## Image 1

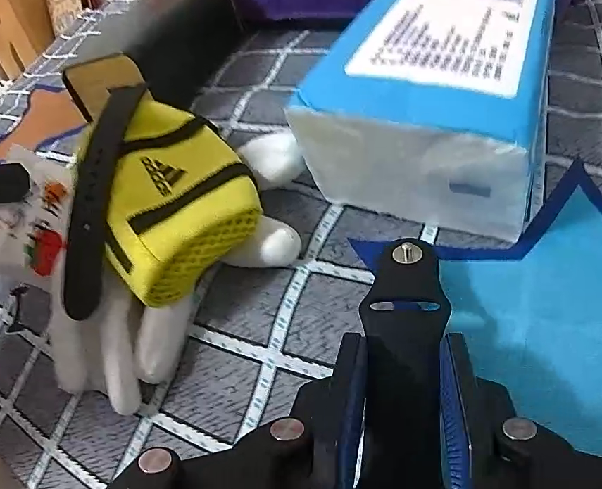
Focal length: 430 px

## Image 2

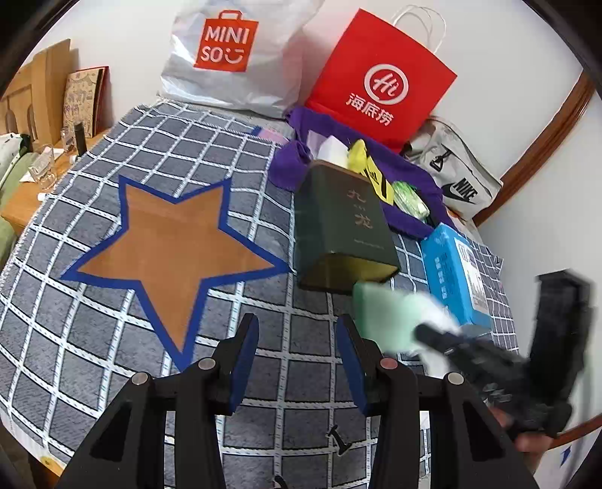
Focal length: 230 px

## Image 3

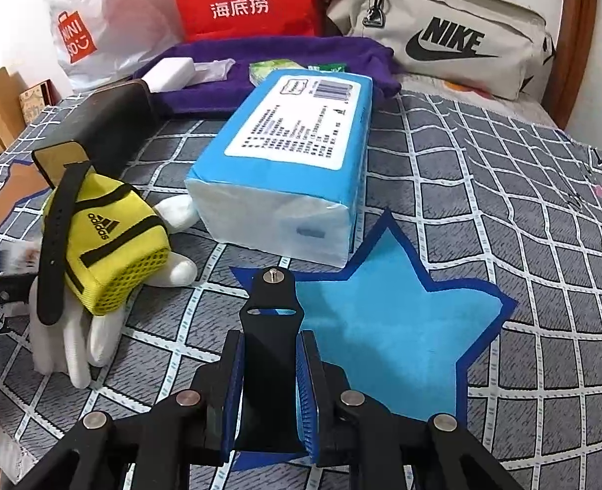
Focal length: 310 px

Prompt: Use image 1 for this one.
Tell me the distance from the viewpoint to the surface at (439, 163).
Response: 13.9 centimetres

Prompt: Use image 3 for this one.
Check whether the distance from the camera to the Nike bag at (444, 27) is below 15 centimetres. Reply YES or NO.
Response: NO

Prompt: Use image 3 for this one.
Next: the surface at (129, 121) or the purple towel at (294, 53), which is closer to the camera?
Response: The surface at (129, 121)

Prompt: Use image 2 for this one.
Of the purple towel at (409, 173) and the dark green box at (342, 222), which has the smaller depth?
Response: The dark green box

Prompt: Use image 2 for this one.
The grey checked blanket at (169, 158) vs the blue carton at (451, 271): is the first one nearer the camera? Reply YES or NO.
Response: YES

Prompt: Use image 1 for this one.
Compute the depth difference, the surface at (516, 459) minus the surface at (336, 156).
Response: -9.8 centimetres

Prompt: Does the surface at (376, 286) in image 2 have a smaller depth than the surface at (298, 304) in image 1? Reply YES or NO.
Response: NO

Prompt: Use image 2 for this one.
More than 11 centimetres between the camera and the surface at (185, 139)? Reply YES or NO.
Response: YES

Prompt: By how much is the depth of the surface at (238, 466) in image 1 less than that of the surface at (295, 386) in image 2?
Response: 9.0 centimetres

